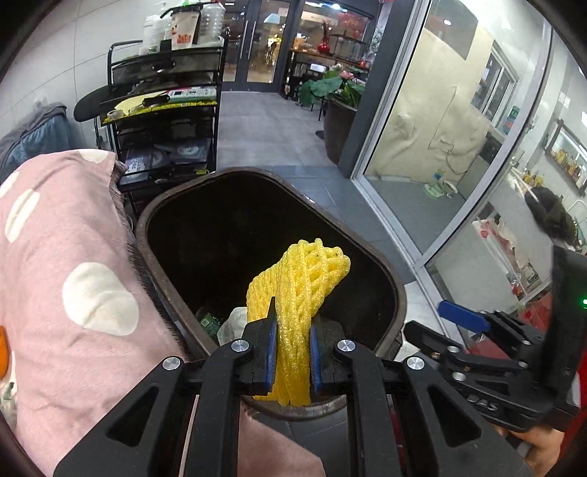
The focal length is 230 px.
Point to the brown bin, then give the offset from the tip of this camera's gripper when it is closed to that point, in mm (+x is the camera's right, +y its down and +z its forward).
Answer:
(389, 279), offset (108, 3, 110)

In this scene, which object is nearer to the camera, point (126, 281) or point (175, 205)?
point (126, 281)

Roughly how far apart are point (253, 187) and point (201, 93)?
36.3 cm

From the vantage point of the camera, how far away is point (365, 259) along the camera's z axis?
10.29 inches

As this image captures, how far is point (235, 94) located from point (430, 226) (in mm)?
3538

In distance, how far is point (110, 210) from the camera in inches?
7.93

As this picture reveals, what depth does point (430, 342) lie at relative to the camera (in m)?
0.127

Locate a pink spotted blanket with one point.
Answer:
(73, 257)

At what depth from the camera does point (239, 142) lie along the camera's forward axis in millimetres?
1910

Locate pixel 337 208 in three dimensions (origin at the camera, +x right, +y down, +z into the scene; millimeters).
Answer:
(262, -231, 1348)

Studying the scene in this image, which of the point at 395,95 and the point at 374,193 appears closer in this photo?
the point at 395,95

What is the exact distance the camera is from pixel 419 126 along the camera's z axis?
128.2cm

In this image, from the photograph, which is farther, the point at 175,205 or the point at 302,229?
the point at 302,229

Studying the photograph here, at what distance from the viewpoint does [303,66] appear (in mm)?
2941

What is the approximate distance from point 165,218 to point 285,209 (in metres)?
0.164

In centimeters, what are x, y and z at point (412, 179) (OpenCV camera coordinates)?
(101.8, -57.7, 169.9)

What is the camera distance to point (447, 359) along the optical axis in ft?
0.348

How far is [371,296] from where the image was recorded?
266mm

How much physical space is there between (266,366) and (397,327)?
0.174 metres
